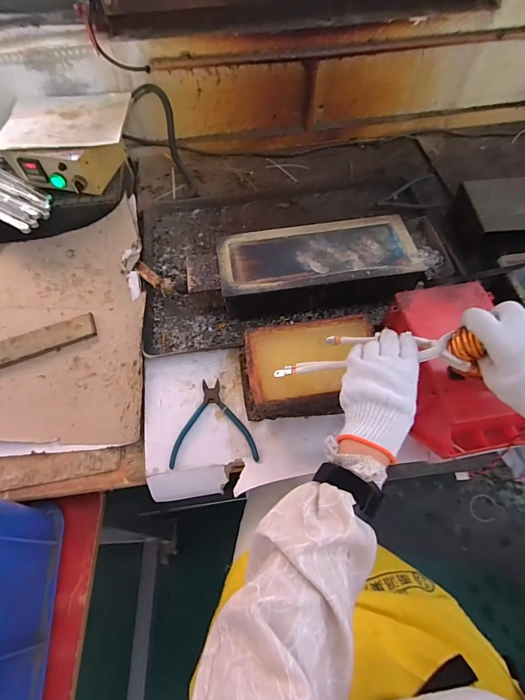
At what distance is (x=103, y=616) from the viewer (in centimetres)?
100.6

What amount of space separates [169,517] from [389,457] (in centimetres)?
100.0

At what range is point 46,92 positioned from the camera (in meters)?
0.802

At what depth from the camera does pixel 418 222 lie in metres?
0.664

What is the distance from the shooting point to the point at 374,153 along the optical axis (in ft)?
3.058

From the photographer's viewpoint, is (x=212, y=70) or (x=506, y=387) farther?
(x=212, y=70)

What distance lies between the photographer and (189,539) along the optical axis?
1155 mm

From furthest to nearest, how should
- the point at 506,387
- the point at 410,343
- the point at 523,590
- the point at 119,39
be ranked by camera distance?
the point at 523,590 → the point at 119,39 → the point at 410,343 → the point at 506,387

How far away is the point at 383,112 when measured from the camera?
0.922m

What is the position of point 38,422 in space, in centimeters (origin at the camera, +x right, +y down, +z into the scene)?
(-37.4, 12.1, 59.6)

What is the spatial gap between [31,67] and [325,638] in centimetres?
109.8

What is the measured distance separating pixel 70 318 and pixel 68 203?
27.7 centimetres

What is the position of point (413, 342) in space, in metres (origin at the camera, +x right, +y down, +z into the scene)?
(0.179, -0.008, 0.422)

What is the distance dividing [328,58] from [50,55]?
599 mm

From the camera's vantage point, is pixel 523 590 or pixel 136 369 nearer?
pixel 136 369

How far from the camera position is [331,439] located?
1.186ft

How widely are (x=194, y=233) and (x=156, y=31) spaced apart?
0.419m

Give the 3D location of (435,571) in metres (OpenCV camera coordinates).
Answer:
(0.589, 0.754, 1.216)

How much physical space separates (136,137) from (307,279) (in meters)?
0.653

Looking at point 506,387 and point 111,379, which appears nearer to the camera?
point 506,387

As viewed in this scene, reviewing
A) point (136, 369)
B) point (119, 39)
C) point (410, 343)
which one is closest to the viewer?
point (410, 343)

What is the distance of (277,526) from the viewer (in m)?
0.311

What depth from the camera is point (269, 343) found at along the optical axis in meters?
0.562
